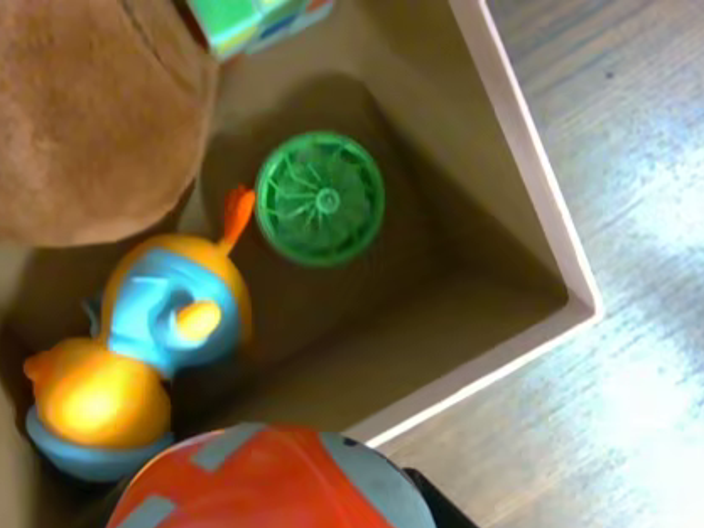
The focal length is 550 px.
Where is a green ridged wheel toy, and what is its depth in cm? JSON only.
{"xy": [321, 179], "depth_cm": 21.0}
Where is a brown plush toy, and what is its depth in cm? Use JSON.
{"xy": [26, 125], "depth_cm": 14.2}
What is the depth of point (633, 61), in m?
0.241
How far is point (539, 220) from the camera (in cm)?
15.1
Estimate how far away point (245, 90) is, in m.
0.225
